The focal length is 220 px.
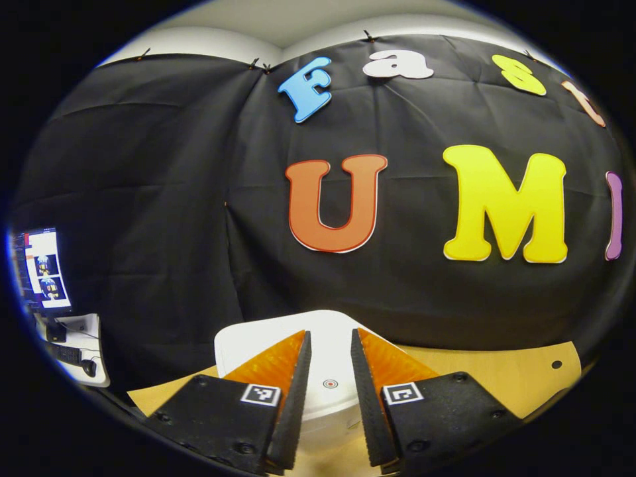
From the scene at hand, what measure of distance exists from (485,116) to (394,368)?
615 millimetres

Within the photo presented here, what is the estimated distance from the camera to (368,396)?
0.060m

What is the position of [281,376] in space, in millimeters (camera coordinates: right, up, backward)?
(-19, -73, -79)

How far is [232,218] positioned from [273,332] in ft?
1.922

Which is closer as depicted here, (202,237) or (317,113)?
(317,113)

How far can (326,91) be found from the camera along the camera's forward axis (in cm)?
54.1

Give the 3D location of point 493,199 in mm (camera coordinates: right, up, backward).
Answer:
(379, 102, -339)

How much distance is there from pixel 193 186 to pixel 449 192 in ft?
2.597

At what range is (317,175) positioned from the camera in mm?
572

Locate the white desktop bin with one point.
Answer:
[256, 342]

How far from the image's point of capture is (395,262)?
480 millimetres

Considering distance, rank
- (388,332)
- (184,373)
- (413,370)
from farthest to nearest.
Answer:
(184,373)
(388,332)
(413,370)

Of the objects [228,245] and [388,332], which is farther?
[228,245]

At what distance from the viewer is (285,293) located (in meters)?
0.692

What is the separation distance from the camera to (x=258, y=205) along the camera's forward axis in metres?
0.679

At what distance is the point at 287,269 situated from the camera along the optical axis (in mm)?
650

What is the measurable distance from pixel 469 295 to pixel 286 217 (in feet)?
1.835

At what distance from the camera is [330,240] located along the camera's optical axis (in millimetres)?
566

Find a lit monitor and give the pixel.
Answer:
(41, 268)
